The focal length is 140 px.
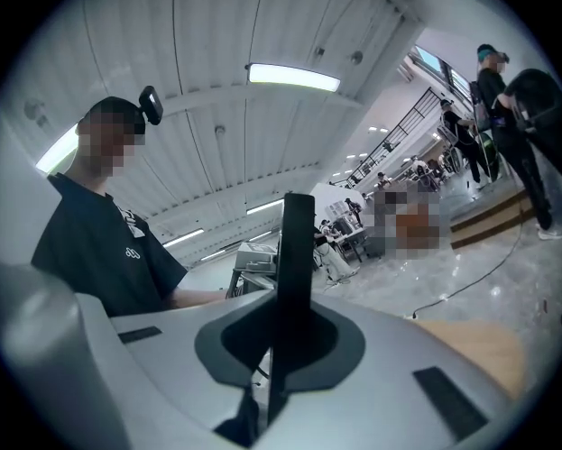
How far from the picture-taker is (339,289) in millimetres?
2386

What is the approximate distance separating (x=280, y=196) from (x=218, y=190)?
2077 millimetres

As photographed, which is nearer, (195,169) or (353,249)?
(195,169)

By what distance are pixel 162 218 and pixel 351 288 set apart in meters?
3.865

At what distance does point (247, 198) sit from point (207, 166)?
1595 millimetres

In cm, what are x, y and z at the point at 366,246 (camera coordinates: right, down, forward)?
(218.6, 55.9, 312.1)

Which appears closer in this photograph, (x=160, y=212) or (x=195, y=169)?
(x=195, y=169)

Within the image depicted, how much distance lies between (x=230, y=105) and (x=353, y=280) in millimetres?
3459

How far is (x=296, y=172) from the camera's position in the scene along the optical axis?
129.59 inches

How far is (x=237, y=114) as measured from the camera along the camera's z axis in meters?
1.446

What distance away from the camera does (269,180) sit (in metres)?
3.104

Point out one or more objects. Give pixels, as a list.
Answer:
- table (470,344)

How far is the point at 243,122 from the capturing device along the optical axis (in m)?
1.581

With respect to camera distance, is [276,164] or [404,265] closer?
[404,265]

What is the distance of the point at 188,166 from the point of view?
1773mm

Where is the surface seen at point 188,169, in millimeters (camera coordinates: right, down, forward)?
(-1453, -863, 1834)

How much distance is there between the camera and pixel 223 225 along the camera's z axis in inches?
164.67

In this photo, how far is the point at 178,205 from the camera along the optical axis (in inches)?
93.14
